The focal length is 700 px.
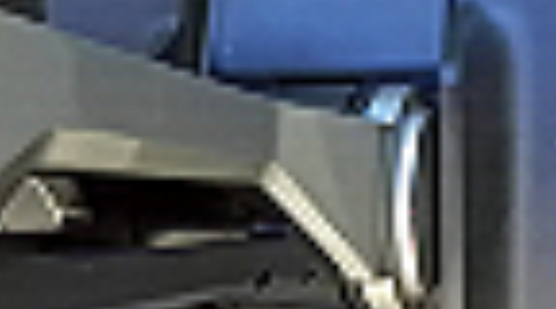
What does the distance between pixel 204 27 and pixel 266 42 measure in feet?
0.178

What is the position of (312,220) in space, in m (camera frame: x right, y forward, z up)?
(0.014, 0.283, -0.027)

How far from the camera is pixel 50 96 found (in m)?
0.170

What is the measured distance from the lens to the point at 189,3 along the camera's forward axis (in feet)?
1.646

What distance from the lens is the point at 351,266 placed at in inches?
12.21

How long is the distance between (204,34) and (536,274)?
0.281 m

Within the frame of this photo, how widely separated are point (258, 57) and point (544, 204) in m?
0.215

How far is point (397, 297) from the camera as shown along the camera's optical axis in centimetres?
37.0

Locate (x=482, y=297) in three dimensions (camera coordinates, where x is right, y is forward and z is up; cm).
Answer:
(11.3, 38.3, -7.9)

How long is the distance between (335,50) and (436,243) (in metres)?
0.145

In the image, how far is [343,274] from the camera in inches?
12.52

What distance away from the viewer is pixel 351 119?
31.0cm

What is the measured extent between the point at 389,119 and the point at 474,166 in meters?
0.060

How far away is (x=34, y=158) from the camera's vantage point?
0.554 feet

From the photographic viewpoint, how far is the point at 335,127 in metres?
0.297

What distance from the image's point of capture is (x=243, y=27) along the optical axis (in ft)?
1.619

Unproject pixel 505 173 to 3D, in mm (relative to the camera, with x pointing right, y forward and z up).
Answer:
(126, 380, -11)

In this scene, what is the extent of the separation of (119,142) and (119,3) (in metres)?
0.355
